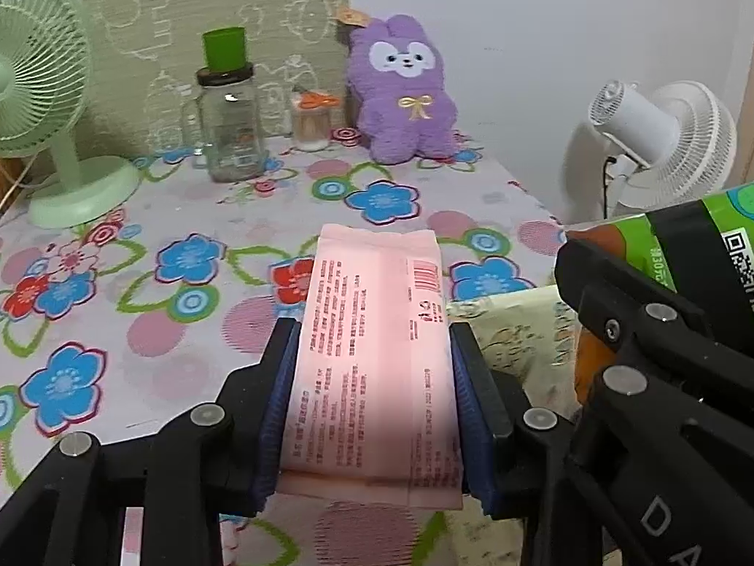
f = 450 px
- Grasp planning: width of the pink tissue pack? (Unit: cm) Roughly is fine. Just the number.
= 4
- Planning a pinch grasp on the purple plush toy: how wide is it? (Unit: cm) Roughly is fine. Just the number.
= 12
- The purple plush toy at <407, 115> and the green fan at <9, 40>: distance? (Unit: cm) Roughly is fine. Just the number.
= 48
- Depth reading at the pink tissue pack? (Unit: cm) Roughly is fine. Just the number.
= 9
